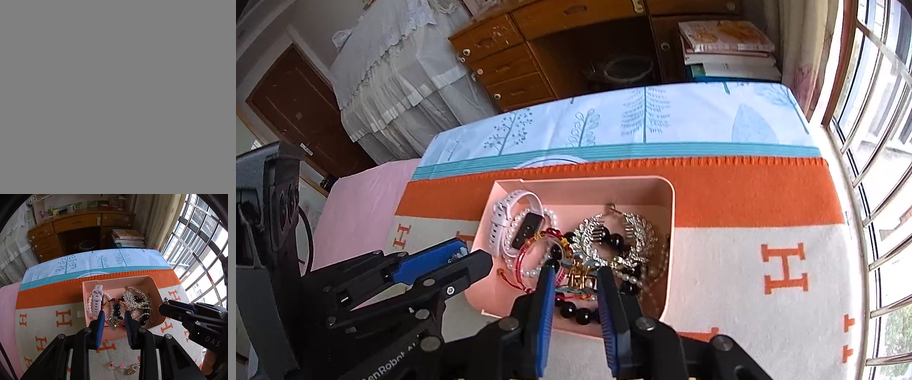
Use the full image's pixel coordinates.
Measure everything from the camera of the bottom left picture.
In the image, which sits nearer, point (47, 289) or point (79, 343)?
point (79, 343)

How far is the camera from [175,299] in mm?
246

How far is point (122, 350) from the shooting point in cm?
16.2

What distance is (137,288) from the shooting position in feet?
0.822

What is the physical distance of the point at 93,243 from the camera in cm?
108.3

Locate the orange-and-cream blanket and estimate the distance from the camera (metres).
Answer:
(49, 296), 0.208 metres

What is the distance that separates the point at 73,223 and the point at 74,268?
0.713m

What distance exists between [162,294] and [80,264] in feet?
0.955

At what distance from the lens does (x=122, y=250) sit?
0.344 metres

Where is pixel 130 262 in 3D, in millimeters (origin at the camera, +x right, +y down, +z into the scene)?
(62, -91, 311)

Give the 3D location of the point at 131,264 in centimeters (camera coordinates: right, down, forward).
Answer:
(6.5, -8.0, 30.5)

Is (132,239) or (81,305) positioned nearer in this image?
(81,305)

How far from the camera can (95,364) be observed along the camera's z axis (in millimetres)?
137

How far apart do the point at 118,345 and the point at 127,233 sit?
2.582 ft

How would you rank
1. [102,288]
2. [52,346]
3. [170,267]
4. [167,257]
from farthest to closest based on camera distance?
[167,257], [170,267], [102,288], [52,346]

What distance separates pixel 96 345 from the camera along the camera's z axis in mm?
63

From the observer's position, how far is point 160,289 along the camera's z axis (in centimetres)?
26.0

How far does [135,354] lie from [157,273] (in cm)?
27.4
